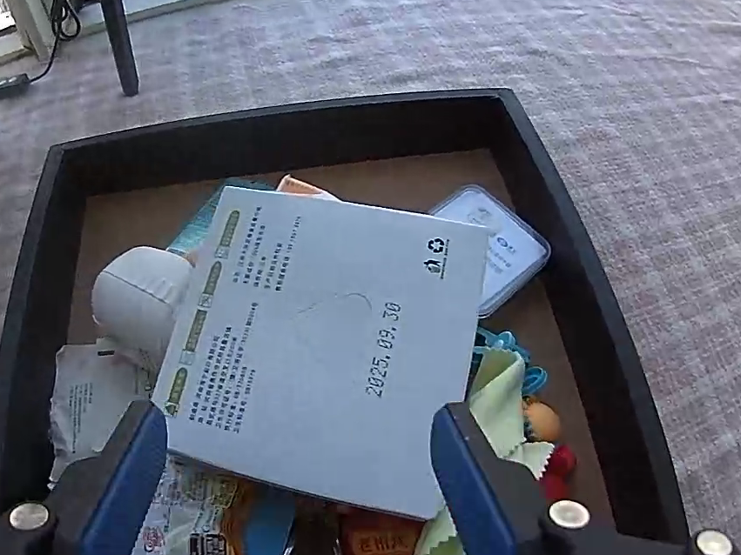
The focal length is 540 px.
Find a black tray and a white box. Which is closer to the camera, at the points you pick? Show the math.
Black tray: pixel (336, 132), depth: about 33.2 cm
White box: pixel (321, 341), depth: about 19.7 cm
Depths: 19.7 < 33.2
Closer: white box
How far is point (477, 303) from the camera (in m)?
0.192
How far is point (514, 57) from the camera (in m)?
0.413
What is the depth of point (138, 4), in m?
0.490
